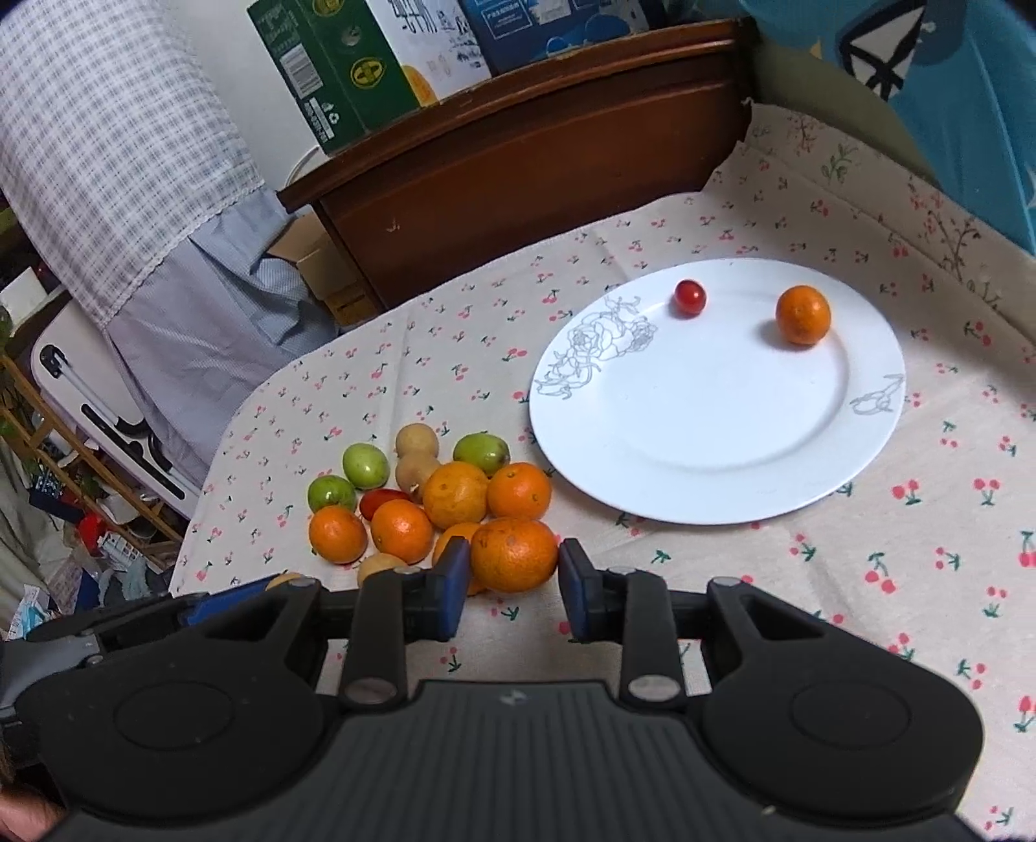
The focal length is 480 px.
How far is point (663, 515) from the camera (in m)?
0.18
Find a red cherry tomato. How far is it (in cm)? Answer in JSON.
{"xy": [688, 293], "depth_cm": 27.0}
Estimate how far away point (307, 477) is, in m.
0.33
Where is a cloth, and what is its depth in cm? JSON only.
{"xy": [861, 554], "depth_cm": 14.6}
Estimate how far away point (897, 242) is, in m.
0.21
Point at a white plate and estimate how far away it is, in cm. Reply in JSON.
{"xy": [678, 419], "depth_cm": 22.9}
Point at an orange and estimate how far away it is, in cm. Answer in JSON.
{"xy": [512, 550], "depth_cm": 13.9}
